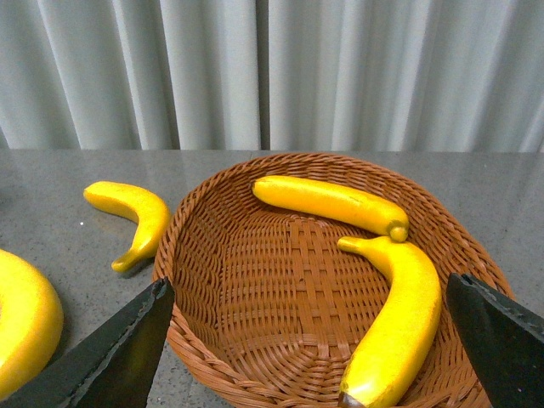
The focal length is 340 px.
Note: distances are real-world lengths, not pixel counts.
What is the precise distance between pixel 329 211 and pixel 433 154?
36.0 centimetres

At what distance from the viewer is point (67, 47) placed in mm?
551

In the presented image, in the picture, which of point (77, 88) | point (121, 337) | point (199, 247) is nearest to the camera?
point (121, 337)

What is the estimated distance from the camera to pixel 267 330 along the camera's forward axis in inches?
10.26

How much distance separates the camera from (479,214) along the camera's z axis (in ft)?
1.42

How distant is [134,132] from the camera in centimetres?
65.4

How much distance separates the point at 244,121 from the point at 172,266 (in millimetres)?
421

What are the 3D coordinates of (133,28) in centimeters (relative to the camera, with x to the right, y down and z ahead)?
(-22.3, -28.7, 53.6)

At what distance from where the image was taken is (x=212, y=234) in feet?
1.12

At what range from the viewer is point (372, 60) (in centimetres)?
58.0

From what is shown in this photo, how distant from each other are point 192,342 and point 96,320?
14.6cm

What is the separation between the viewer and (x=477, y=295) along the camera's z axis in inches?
3.43

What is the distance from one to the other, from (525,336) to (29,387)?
0.328 feet

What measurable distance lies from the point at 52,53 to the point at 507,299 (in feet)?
2.36

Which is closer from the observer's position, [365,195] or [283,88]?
[365,195]

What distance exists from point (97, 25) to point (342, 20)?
1.319 feet

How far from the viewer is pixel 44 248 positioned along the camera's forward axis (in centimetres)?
36.7

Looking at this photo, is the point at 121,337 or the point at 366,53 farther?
the point at 366,53

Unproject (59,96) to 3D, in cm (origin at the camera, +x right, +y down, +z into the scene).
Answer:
(-39.4, -20.7, 62.1)

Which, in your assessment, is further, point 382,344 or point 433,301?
point 433,301

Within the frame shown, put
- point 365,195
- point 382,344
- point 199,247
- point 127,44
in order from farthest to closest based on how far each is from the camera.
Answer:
point 127,44 > point 365,195 > point 199,247 > point 382,344

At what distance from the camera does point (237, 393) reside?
16.0cm

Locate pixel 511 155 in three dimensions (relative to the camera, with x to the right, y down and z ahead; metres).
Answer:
(0.440, -0.098, 0.618)
